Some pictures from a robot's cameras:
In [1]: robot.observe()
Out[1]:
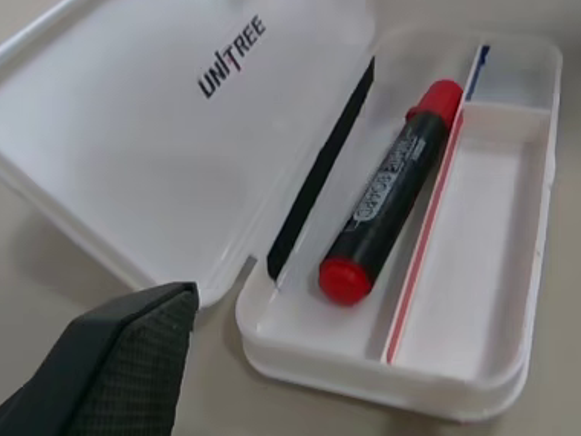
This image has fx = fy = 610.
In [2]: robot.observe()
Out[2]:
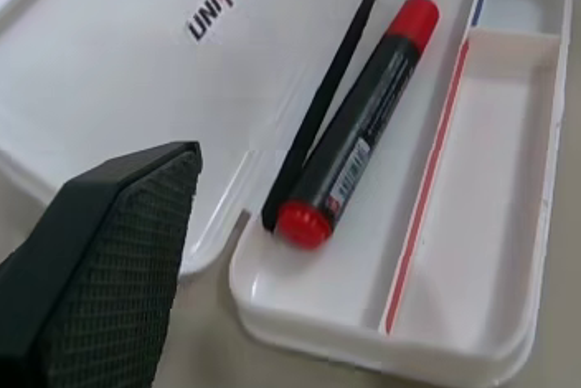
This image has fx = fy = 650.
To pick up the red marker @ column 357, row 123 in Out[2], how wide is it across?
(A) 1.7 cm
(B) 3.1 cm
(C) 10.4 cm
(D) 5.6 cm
A
